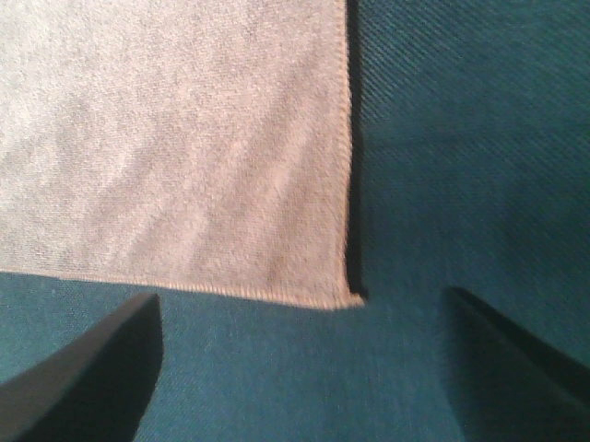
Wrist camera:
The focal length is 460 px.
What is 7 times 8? 7 times 8 is 56.
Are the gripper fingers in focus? No, they're blurry.
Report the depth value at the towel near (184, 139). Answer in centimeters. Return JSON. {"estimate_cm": 21.3}
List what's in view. Cloth, dark teal surface, two gripper fingers.
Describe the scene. A pinkish-beige cloth with stitched edges lies flat on a dark teal, woven-looking surface. One of its corners points toward the lower middle of the view. Two dark, blurry gripper fingers show at the bottom.
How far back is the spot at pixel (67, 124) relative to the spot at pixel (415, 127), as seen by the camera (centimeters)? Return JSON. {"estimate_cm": 8.5}
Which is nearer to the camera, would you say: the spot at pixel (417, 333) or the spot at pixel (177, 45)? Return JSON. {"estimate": "spot at pixel (417, 333)"}
